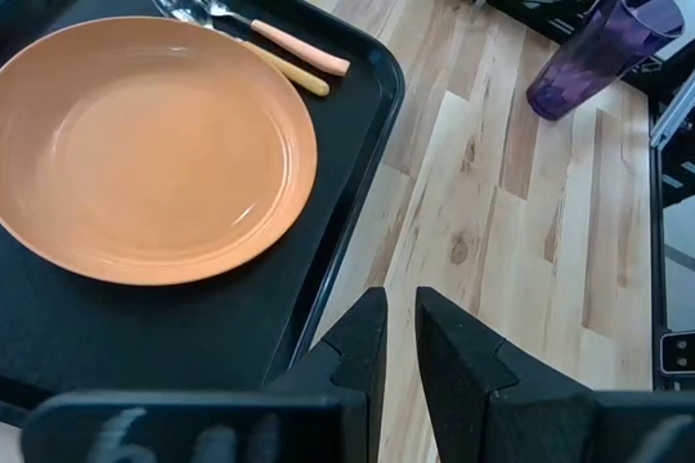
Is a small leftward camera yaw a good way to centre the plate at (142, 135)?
yes
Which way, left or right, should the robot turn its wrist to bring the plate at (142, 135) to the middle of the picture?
left
